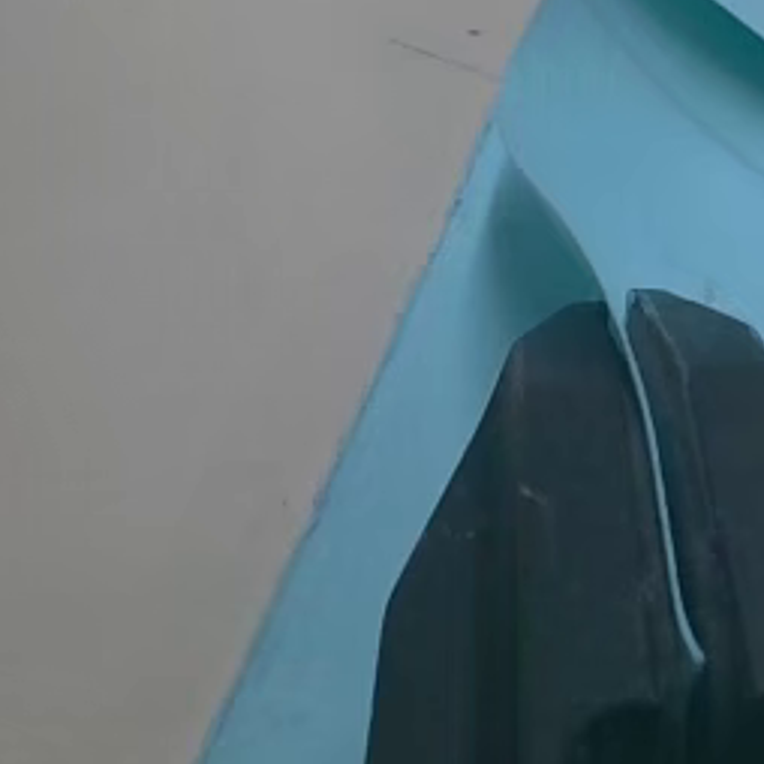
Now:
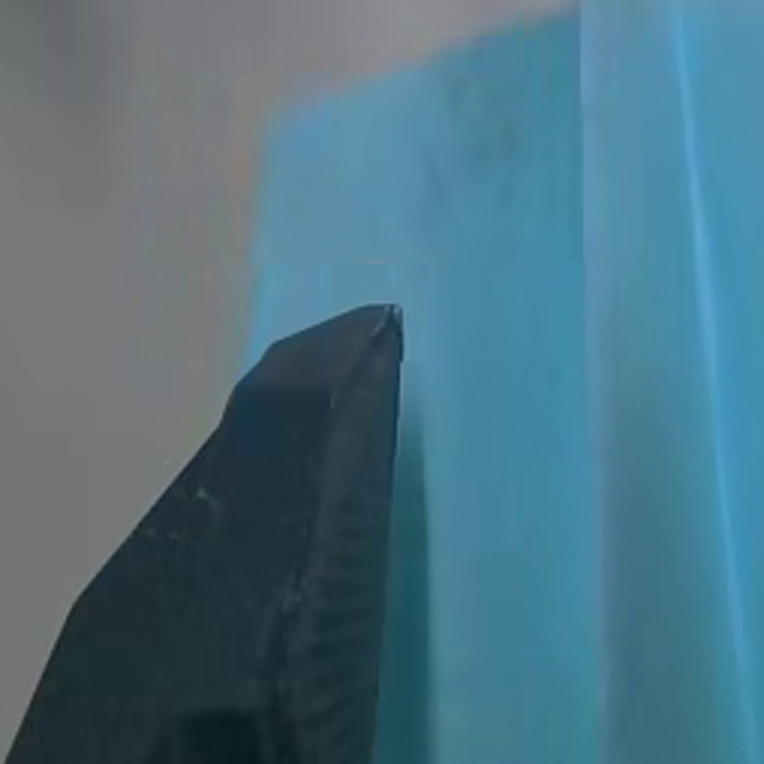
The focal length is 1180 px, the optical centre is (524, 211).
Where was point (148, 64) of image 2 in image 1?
out of view
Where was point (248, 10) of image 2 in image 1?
out of view
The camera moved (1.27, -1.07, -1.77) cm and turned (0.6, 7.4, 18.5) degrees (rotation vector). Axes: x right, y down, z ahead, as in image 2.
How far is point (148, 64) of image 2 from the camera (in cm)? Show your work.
In image 1: out of view, so can't triangulate
Depth by eye ≈ 15.6 cm
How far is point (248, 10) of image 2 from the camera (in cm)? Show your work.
In image 1: out of view, so can't triangulate
Depth by eye ≈ 16.5 cm
